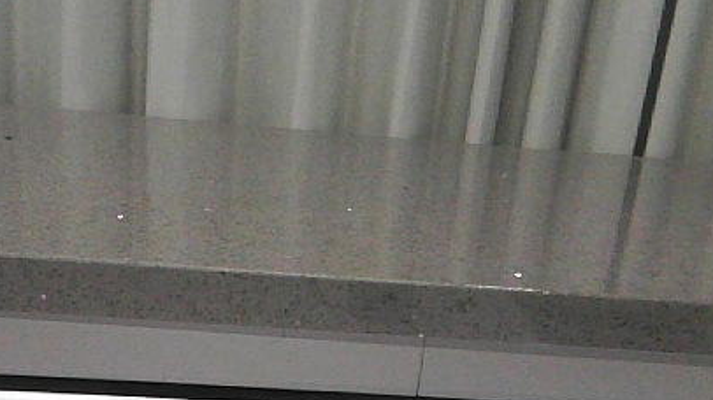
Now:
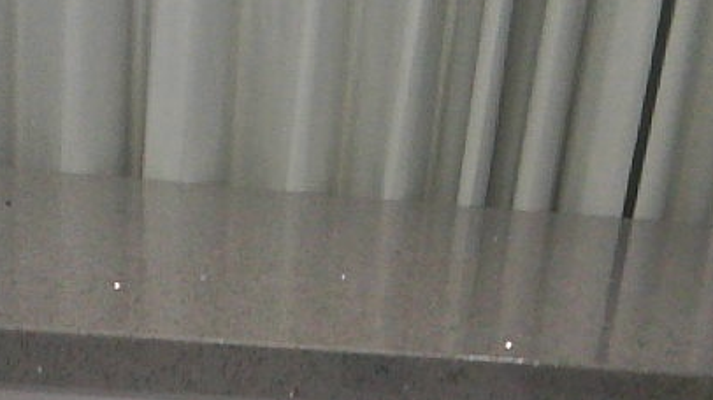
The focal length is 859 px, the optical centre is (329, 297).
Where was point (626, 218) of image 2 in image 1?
[636, 157]
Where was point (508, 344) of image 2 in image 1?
[518, 274]
